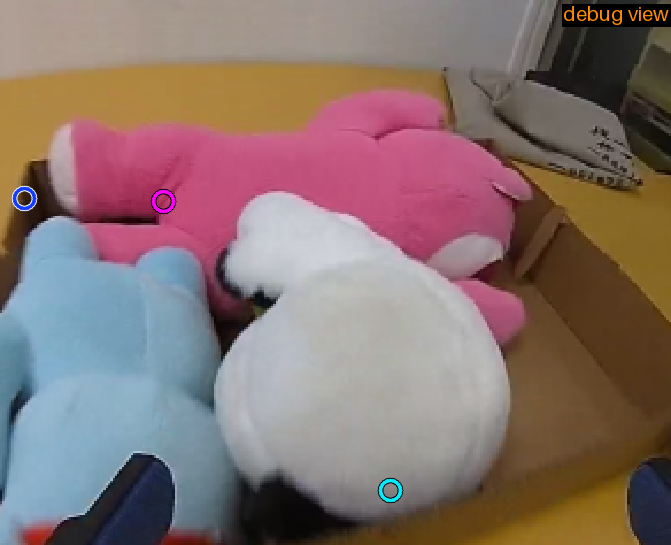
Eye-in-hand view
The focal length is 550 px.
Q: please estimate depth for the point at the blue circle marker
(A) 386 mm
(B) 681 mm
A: (A) 386 mm
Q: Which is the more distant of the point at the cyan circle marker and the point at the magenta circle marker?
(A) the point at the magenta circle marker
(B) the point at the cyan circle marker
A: (A) the point at the magenta circle marker
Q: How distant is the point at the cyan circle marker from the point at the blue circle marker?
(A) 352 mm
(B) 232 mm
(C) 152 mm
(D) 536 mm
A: (A) 352 mm
